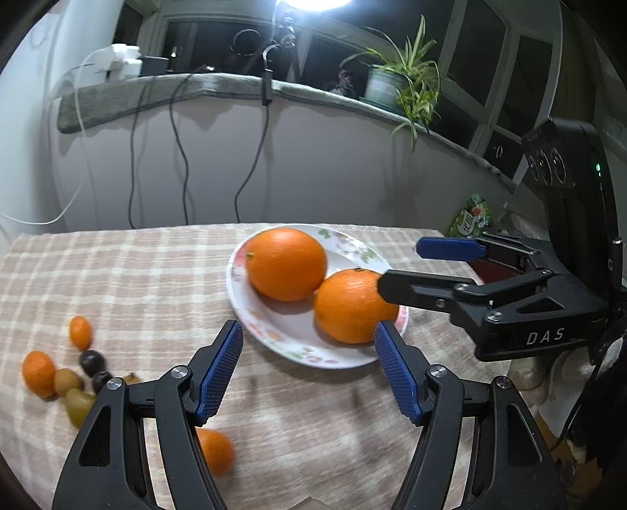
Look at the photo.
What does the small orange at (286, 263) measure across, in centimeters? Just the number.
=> 7.0
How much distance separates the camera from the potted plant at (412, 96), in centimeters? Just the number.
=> 34.9
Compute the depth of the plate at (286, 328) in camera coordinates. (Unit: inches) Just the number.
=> 8.1
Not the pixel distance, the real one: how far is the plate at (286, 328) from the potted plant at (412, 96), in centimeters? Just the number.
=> 45.2
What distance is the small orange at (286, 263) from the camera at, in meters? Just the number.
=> 0.191
